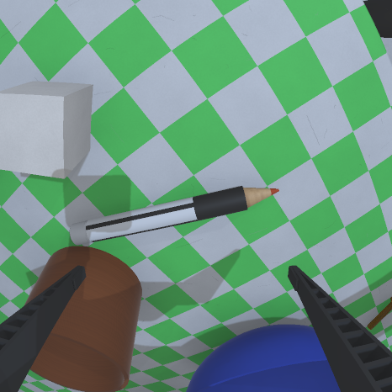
the bolt at (385, 311) L/R of the fingertips: right
Euclidean distance to the bowl at (265, 356) from fingertips (cm): 10.5
Cam view up-or-down from the gripper axis for the bolt at (385, 311): down
lateral move to align with the marker at (168, 213) (cm; use signs: + is right): -1.2
the marker at (168, 213) vertical alignment error from the gripper axis, hand camera (cm; positive means up): 1.9
camera-to-marker at (168, 213) distance (cm): 17.3
